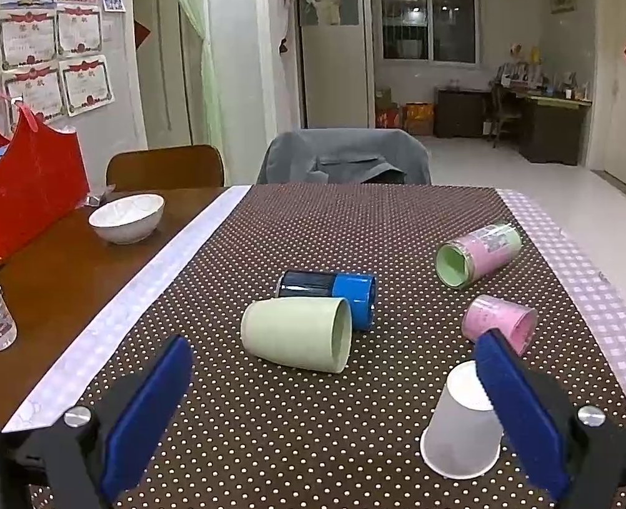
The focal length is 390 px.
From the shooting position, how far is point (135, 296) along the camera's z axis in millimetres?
541

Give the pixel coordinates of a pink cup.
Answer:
(499, 323)

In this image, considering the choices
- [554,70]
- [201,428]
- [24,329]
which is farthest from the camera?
[554,70]

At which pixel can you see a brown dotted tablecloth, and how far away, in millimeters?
(329,489), 275 millimeters

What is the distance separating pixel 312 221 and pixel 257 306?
36.6 cm

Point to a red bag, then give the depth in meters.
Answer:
(17, 189), 0.709 meters

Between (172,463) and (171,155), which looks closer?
(172,463)

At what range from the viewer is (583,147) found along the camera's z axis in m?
3.32

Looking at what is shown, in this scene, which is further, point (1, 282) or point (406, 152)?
point (406, 152)

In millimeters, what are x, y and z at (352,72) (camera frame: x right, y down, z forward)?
(392, -1843, 3600)

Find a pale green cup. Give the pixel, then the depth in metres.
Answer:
[298,334], 0.368 metres

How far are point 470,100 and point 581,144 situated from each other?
155.1 centimetres

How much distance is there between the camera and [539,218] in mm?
700

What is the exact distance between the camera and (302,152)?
3.757ft

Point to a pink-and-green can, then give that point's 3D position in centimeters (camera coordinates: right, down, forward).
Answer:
(479,251), at (22.6, -0.2, 49.0)

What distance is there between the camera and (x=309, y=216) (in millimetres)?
763

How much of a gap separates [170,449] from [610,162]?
4470mm

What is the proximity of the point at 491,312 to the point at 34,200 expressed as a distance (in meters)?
0.99

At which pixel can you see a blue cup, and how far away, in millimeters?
[332, 289], 434 millimeters

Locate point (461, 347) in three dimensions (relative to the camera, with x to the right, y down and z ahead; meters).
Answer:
(0.170, 0.110, 0.413)

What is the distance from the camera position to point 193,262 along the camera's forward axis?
62.8 centimetres

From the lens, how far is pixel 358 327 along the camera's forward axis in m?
0.43

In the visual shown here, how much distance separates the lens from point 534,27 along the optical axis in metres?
3.86
